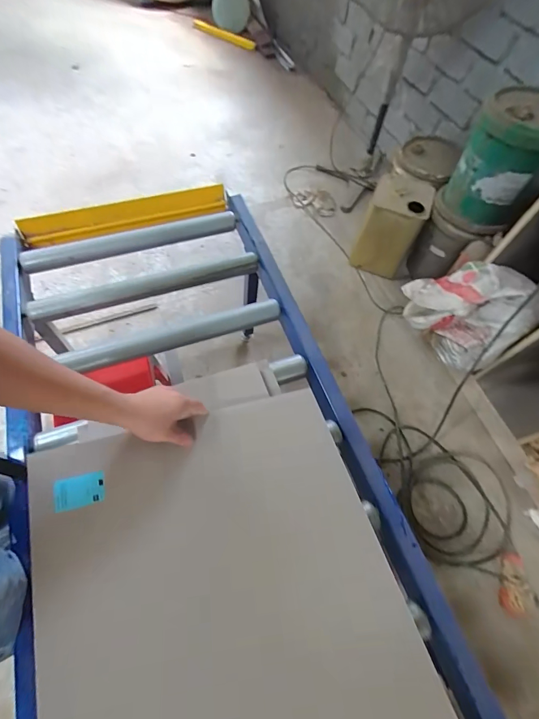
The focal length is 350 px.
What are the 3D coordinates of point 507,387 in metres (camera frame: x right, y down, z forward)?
(0.939, 0.104, 1.444)

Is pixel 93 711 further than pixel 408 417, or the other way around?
pixel 408 417

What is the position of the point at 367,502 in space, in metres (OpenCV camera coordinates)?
(0.194, 0.281, 0.719)

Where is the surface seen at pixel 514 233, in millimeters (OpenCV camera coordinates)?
(739, -384, 1089)

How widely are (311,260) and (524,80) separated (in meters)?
1.08

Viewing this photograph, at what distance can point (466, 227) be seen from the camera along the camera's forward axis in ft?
4.60

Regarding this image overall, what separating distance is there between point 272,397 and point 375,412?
0.91 m

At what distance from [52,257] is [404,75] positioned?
177.3 cm

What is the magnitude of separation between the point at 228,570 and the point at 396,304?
4.663ft

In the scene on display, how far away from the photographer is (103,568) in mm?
438

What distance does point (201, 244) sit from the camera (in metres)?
1.70

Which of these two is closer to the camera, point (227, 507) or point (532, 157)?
point (227, 507)

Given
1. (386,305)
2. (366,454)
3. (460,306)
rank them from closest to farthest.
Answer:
(366,454), (460,306), (386,305)

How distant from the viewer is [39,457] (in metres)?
0.47

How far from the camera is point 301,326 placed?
96.4 centimetres

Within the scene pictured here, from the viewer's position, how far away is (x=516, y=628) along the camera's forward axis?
3.632ft

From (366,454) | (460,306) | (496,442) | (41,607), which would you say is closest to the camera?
(41,607)

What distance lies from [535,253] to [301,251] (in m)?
1.01

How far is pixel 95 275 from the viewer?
1597 mm

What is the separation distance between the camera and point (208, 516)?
487mm

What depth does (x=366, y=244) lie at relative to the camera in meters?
1.61

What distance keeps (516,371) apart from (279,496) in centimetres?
133.5

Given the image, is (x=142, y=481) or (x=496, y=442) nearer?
(x=142, y=481)
